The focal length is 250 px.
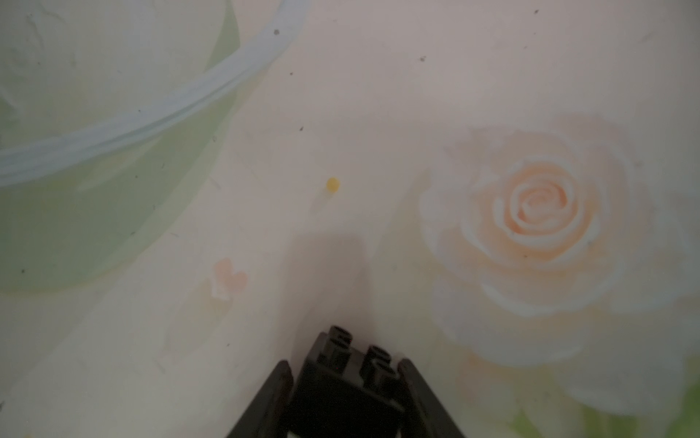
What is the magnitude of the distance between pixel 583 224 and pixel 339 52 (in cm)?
12.8

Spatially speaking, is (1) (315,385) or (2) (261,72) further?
(2) (261,72)

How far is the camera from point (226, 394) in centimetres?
10.3

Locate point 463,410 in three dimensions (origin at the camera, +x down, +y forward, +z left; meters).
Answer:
(0.066, 0.096, -0.047)

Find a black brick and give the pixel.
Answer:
(350, 353)

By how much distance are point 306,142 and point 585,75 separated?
12.8 centimetres

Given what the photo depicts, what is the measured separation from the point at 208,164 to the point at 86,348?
0.306ft

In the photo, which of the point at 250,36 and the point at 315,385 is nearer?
the point at 315,385

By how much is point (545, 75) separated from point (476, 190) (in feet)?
0.20

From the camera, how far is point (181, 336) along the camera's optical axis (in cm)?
10.7

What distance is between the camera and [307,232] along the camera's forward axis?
0.357 feet

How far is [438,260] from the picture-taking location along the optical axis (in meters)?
0.10

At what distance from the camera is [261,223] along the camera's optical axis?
0.363 ft

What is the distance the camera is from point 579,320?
0.316 feet

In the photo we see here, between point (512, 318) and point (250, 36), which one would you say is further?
point (250, 36)

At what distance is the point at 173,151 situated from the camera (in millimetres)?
119

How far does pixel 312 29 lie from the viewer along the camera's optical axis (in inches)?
4.78

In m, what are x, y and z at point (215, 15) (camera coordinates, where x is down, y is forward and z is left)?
(-0.103, 0.127, 0.066)
